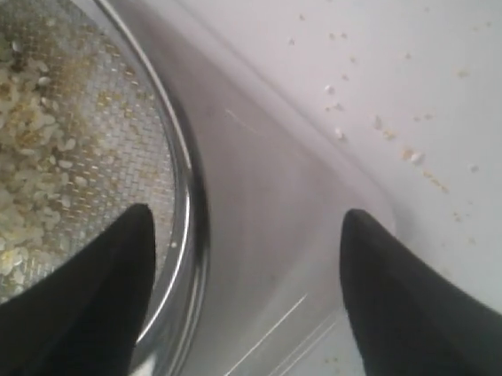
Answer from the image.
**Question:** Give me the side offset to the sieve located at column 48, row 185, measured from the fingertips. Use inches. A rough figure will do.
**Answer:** 3 in to the left

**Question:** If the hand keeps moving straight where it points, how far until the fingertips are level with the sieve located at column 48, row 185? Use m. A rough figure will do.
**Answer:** 0.04 m

